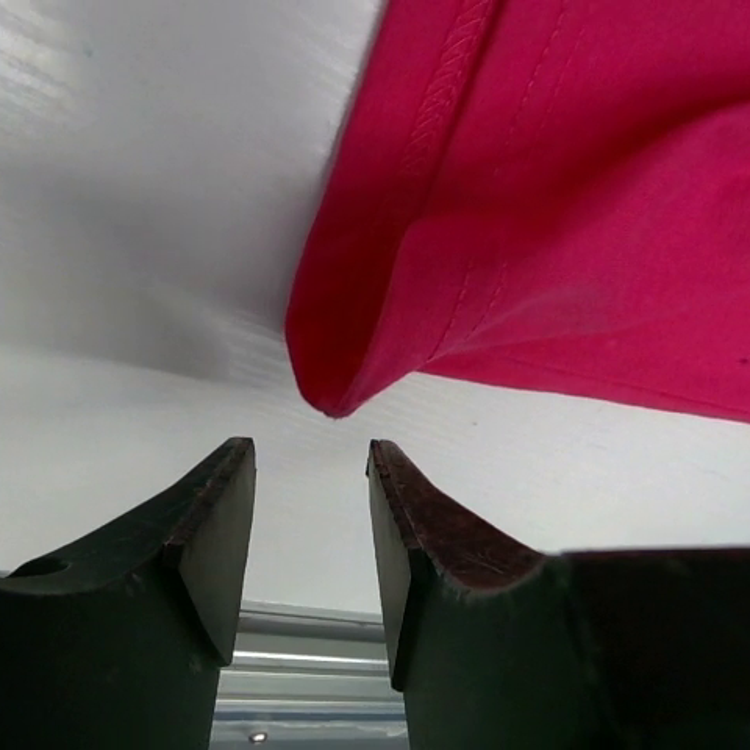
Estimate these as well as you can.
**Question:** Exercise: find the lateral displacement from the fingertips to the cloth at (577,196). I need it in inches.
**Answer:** 2.4 in right

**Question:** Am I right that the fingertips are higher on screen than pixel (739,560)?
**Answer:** yes

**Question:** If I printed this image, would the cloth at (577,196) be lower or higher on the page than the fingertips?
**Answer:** higher

